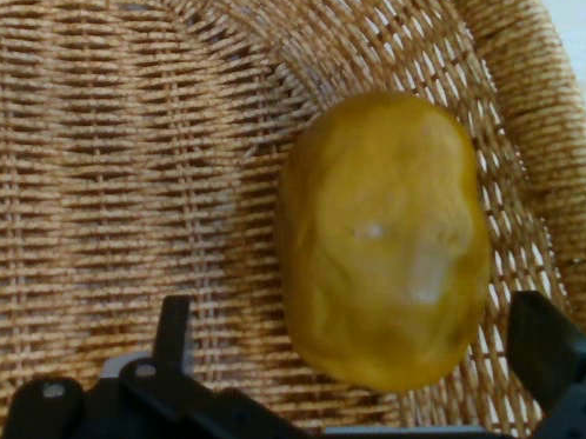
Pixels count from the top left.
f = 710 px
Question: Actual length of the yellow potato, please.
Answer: The maximum extent of the yellow potato is roughly 8.9 cm.

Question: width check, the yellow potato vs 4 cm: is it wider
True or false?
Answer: true

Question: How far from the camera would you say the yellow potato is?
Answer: Seen from the camera, the yellow potato lies at a depth of 19.6 cm.

